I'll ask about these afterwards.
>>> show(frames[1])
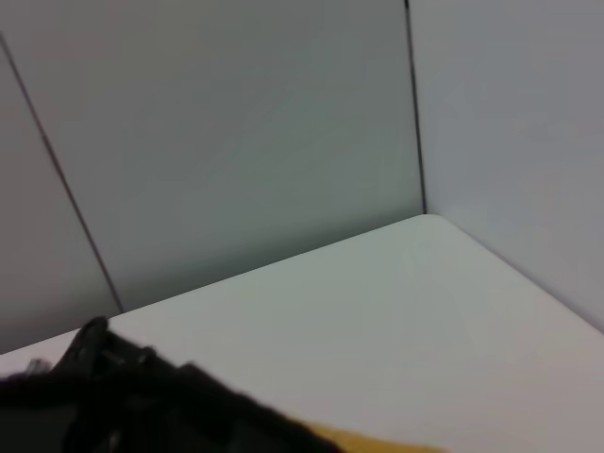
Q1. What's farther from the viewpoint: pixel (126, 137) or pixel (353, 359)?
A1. Pixel (126, 137) is further away.

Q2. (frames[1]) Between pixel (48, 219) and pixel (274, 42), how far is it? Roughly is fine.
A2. Best guess: 30 centimetres.

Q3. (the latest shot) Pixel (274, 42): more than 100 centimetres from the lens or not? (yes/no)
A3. No.

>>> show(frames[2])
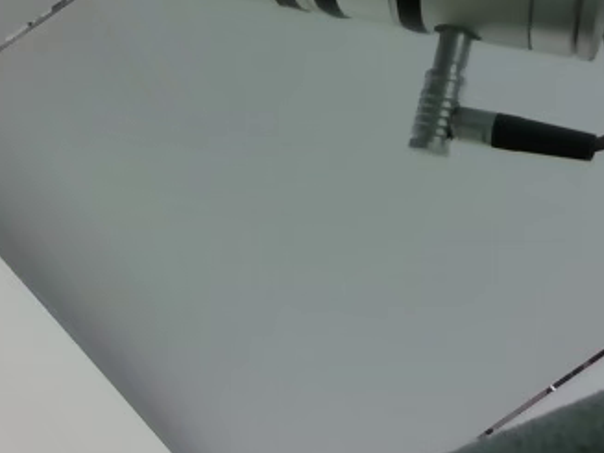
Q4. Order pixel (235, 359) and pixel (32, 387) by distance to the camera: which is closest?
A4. Pixel (32, 387), by the look of it.

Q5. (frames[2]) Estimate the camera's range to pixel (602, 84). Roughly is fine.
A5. Close to 71 centimetres.

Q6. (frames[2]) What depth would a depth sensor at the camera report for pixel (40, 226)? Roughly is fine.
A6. I'd say 67 centimetres.

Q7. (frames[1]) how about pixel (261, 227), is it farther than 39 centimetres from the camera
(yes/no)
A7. Yes.

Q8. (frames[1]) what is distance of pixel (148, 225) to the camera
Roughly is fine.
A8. It's 64 centimetres away.

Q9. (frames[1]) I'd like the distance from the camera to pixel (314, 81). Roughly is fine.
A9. The camera is 62 centimetres from pixel (314, 81).

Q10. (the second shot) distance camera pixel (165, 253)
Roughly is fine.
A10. It's about 69 centimetres away.

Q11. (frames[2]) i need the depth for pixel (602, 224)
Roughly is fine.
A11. Somewhere near 74 centimetres.

